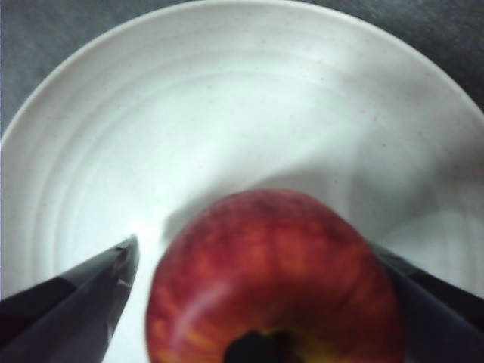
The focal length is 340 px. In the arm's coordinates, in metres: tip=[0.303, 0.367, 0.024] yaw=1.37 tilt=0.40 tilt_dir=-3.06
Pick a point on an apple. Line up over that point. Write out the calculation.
Apple: at (268, 264)
Spot straight below the gripper: (247, 246)
Gap right in the image ≈ 0.011 m
Gap up in the image ≈ 0.007 m (as if seen from straight overhead; perspective puts the point's pixel below the landing spot)
Image right, in the arm's axes = (cos(yaw), sin(yaw)) = (cos(1.37), sin(1.37)) = (0.199, 0.980)
Image up, in the arm's axes = (-sin(yaw), cos(yaw)) = (-0.980, 0.199)
Move = gap right · image right + gap up · image up = 0.011 · (0.199, 0.980) + 0.007 · (-0.980, 0.199) = (-0.005, 0.012) m
Target = tip + move = (0.303, 0.367) + (-0.005, 0.012) = (0.298, 0.379) m
Length of the move = √((-0.005)² + 0.012²) = 0.013 m
Already lined up (within 0.02 m)? 0.013 < 0.02, so yes
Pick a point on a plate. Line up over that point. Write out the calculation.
Plate: at (202, 101)
Spot straight below the gripper: (247, 246)
Gap right in the image ≈ -0.017 m
Gap up in the image ≈ 0.056 m
Image right, in the arm's axes = (cos(yaw), sin(yaw)) = (cos(1.37), sin(1.37)) = (0.199, 0.980)
Image up, in the arm's axes = (-sin(yaw), cos(yaw)) = (-0.980, 0.199)
Move = gap right · image right + gap up · image up = -0.017 · (0.199, 0.980) + 0.056 · (-0.980, 0.199) = (-0.058, -0.006) m
Target = tip + move = (0.303, 0.367) + (-0.058, -0.006) = (0.245, 0.361) m
Length of the move = √((-0.058)² + (-0.006)²) = 0.058 m
Already lined up (within 0.02 m)? 0.058 ≥ 0.02, so no
